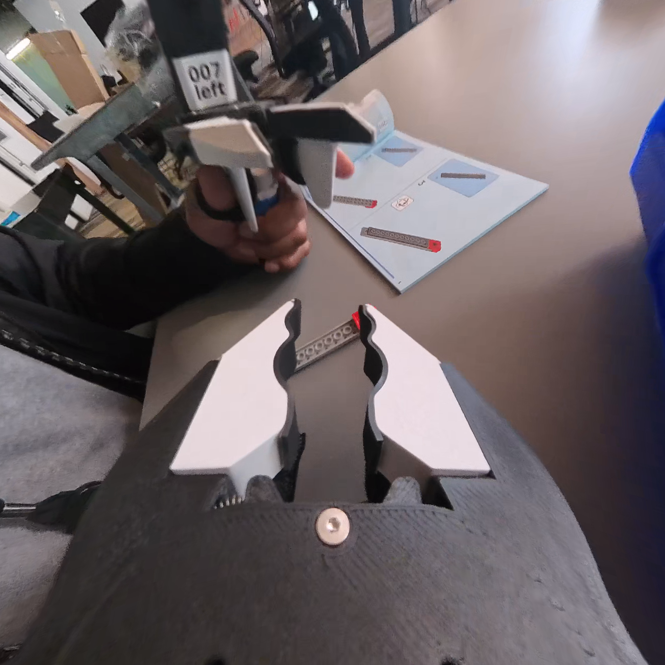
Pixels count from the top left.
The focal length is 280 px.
Comparing point (527,365) and point (372,616), the smaller distance from the camera belongs to point (372,616).
Straight-line distance, point (99,63) to point (357,415): six hundred twenty-two centimetres.
The photo places point (357,415) at a depth of seventeen centimetres.
